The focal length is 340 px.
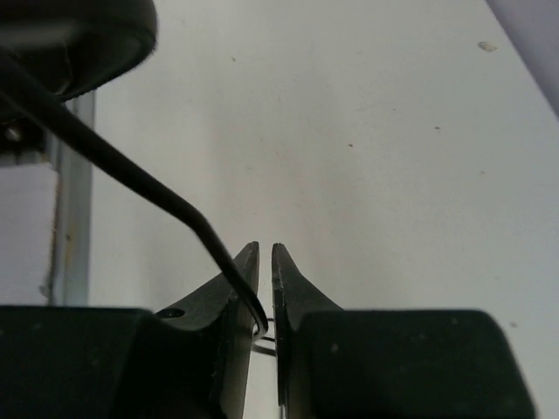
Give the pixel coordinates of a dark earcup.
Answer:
(79, 35)

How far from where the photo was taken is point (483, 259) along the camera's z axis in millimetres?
432

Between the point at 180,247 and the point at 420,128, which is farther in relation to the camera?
the point at 420,128

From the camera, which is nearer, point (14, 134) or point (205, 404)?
point (205, 404)

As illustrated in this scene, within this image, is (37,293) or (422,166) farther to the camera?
(422,166)

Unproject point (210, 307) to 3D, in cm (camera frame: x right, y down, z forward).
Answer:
(-1.6, 2.2, 7.9)

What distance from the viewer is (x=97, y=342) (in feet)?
0.103

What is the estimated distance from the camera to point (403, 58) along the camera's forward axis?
1.858 ft

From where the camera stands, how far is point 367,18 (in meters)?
0.600

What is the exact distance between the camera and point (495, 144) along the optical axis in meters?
0.508

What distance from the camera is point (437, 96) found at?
1.766 feet

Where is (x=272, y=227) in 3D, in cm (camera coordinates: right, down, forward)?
(-0.9, 1.6, 43.0)

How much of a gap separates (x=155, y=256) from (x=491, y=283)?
411 mm

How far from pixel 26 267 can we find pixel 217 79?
356 mm

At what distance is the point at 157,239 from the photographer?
16.30 inches

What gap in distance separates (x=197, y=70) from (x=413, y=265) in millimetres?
423

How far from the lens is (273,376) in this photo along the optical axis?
362 millimetres

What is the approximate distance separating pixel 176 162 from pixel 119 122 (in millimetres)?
108
